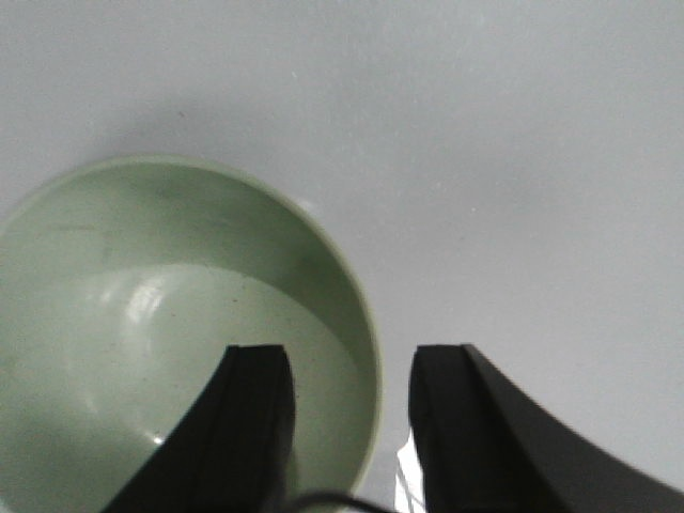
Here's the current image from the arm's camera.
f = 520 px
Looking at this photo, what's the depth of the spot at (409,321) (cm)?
21.2 cm
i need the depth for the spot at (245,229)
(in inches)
7.3 in
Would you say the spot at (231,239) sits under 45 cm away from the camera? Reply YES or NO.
YES
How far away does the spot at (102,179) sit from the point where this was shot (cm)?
16.0 cm
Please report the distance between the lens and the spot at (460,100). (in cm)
20.8 cm
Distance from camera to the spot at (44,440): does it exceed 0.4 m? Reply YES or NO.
NO
